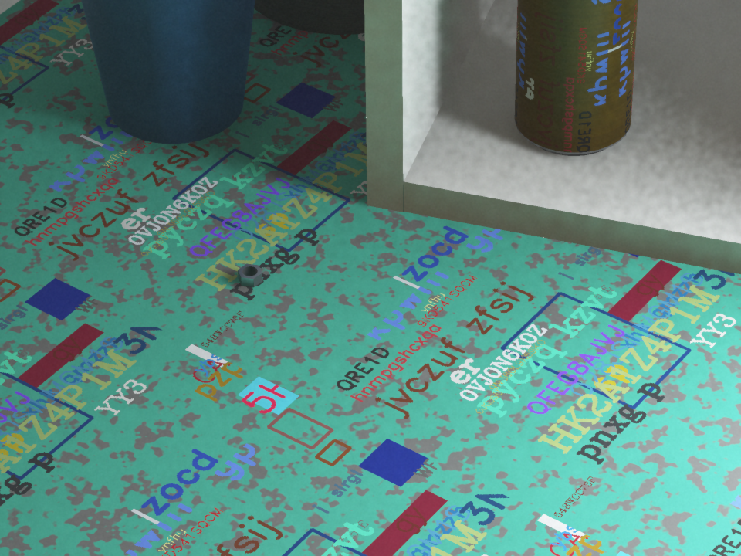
The distance between the lens and the nut at (251, 272) is 1.3 meters.
Point (609, 104) has a depth from the camera of 1.3 meters.
Point (35, 477) is at a depth of 1.2 meters.
The scene depth at point (703, 195) is 1.3 meters.
In this image, the depth of point (708, 520) is roughly 1.2 meters.
The depth of point (37, 402) is 1.2 meters.
The picture puts point (183, 327) at a depth of 1.3 meters.
Straight-line distance, point (609, 104) to point (708, 520): 0.2 meters.
